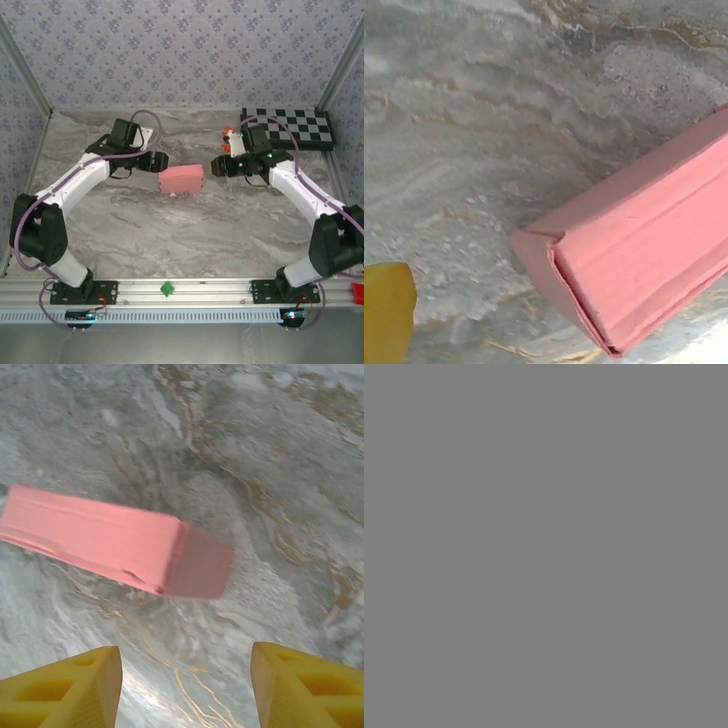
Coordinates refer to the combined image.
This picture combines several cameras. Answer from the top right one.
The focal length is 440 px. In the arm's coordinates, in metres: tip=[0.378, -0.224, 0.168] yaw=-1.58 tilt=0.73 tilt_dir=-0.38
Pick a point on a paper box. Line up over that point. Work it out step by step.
Paper box: pixel (709, 206)
Where the gripper would land: (546, 266)
Error right in the image ≈ 0.057 m
Error up in the image ≈ 0.020 m
Image right, in the arm's axes = (cos(yaw), sin(yaw)) = (cos(-1.58), sin(-1.58)) = (-0.009, -1.000)
Image up, in the arm's axes = (-sin(yaw), cos(yaw)) = (1.000, -0.009)
Move = error right * image right + error up * image up = 0.057 * (-0.009, -1.000) + 0.020 * (1.000, -0.009) = (0.019, -0.057) m
Target = tip + move = (0.378, -0.224) + (0.019, -0.057) = (0.397, -0.281) m
Length of the move = sqrt(0.019^2 + (-0.057)^2) = 0.060 m
Lined up before the move (within 0.02 m)? 0.060 >= 0.02, so no
